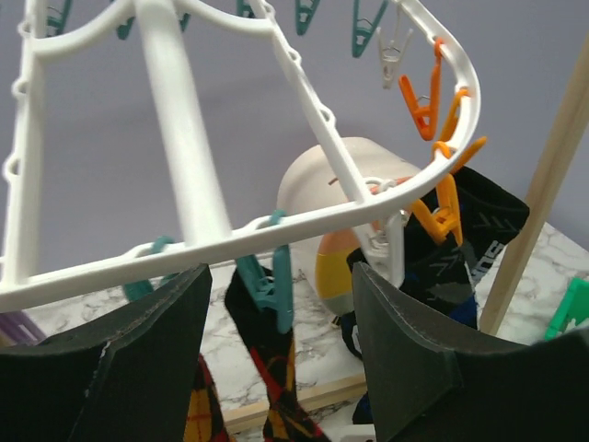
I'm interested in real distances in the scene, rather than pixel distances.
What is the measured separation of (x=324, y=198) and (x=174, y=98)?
1.059 ft

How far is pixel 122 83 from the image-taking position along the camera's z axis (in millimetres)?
514

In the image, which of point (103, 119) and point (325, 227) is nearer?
point (325, 227)

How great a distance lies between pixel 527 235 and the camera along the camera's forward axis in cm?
38.2

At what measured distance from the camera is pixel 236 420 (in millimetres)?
437

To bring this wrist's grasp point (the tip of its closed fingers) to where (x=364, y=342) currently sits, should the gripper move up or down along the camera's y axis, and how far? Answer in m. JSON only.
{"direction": "down", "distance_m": 0.020}

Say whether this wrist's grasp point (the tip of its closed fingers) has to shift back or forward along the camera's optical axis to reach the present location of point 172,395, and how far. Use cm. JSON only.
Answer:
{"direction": "back", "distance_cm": 4.7}

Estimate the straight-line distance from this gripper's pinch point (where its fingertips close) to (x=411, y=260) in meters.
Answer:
0.135

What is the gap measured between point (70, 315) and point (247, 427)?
0.394 m

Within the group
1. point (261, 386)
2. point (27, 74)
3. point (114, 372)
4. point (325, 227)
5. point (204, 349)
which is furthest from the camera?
point (204, 349)

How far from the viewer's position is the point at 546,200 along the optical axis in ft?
1.160

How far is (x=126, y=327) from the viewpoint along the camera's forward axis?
8.1 centimetres

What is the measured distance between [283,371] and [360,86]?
507mm

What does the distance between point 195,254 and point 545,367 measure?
0.133 meters

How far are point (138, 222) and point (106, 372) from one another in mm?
632

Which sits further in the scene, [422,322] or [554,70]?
[554,70]

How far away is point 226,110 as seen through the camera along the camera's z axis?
56.3 centimetres

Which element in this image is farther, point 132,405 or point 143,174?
point 143,174

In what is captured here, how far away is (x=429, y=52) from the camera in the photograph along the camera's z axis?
57.9 cm

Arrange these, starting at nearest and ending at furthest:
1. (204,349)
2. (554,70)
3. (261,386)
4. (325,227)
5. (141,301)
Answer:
1. (141,301)
2. (325,227)
3. (261,386)
4. (204,349)
5. (554,70)

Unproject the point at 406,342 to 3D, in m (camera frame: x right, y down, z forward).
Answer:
(0.023, 0.025, 0.076)

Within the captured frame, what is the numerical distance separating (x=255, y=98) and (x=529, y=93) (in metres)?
0.538

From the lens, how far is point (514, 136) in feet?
2.454

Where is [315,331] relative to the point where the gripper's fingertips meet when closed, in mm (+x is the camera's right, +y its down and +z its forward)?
(35, 151, 433)

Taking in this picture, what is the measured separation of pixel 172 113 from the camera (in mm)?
174

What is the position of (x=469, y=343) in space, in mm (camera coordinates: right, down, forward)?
(32, 22, 67)

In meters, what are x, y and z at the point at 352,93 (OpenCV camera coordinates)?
(0.090, -0.215, 0.587)
